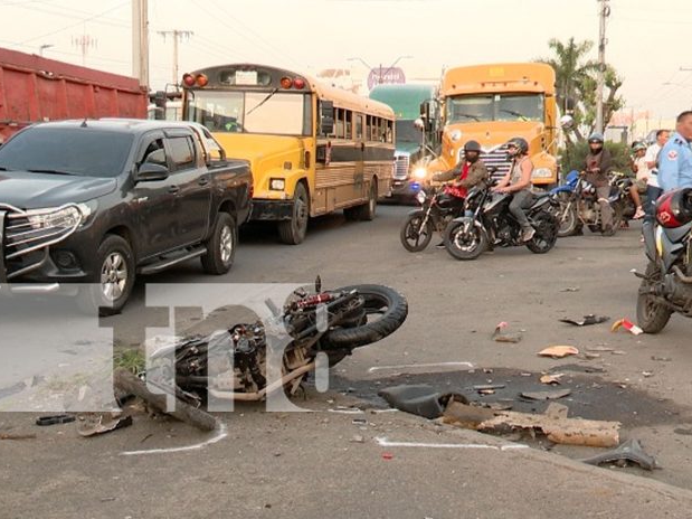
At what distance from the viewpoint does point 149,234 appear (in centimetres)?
940

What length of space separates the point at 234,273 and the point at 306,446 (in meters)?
7.29

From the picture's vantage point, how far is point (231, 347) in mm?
5286

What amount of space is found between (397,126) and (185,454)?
23.3 meters

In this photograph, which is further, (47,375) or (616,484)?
(47,375)

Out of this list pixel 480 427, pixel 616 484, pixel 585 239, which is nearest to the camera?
pixel 616 484

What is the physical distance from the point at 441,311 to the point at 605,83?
43976 mm

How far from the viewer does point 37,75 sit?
15.4m

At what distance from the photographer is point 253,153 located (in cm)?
1433

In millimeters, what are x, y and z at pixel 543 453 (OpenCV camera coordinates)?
(1022, 1002, 4652)

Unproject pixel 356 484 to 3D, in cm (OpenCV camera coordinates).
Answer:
(5, 105, 418)

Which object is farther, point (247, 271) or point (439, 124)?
point (439, 124)

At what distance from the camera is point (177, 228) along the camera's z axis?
10.1 metres

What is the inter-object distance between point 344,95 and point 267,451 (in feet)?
44.4

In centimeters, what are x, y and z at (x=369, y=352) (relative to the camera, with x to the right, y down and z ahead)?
(19, 75, 718)

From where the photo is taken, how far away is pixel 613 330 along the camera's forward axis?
811 cm

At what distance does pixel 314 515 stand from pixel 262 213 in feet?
35.1

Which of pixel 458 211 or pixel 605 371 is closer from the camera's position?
pixel 605 371

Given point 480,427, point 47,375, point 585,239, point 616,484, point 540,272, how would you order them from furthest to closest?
point 585,239, point 540,272, point 47,375, point 480,427, point 616,484

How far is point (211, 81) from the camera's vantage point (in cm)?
1517

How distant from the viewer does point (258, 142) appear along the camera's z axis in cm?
1462

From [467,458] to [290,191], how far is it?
33.3 feet

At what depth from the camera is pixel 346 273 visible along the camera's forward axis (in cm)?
1182
